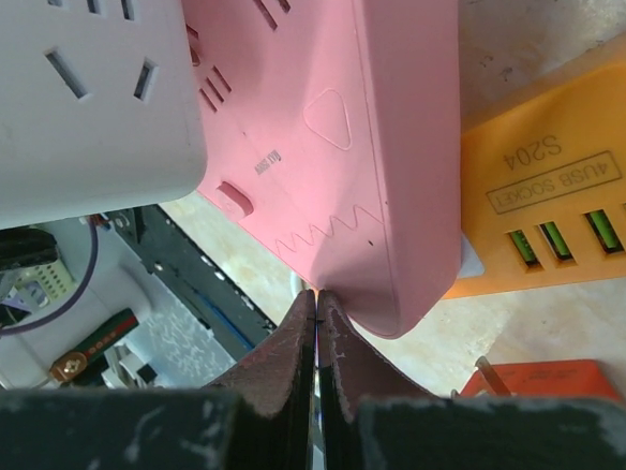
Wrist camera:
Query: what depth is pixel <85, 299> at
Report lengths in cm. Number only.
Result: 51.6
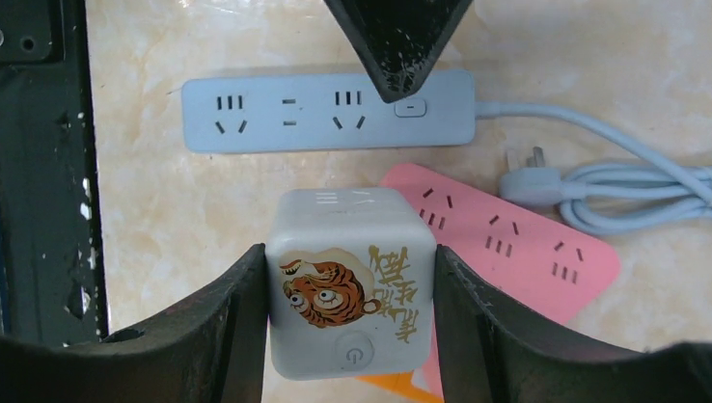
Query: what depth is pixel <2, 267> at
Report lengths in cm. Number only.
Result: 28.5
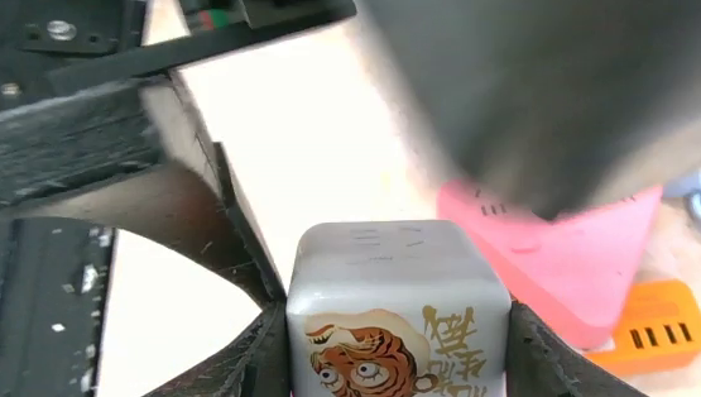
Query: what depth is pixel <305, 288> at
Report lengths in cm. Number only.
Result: 13.1
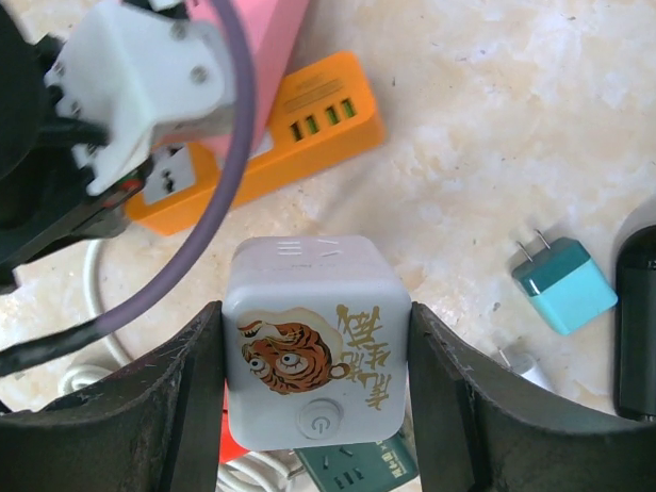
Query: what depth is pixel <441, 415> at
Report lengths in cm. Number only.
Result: 9.8
